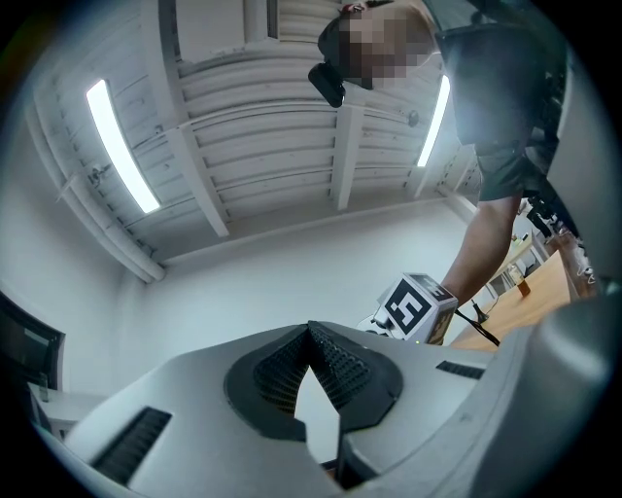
Looking at point column 431, row 268 and point column 360, row 201, the camera sits closer to point column 431, row 268.
Looking at point column 352, row 274 and point column 316, row 190, the camera sits closer to point column 352, row 274.
Looking at point column 351, row 353 and point column 297, row 169, the camera sits closer to point column 351, row 353.
Between point column 352, row 274 and point column 431, row 268, the distance is 0.99m.
From the lens, point column 298, row 302 is about 1.29m away.
Point column 351, row 353 and point column 360, row 201 are 2.05m apart.
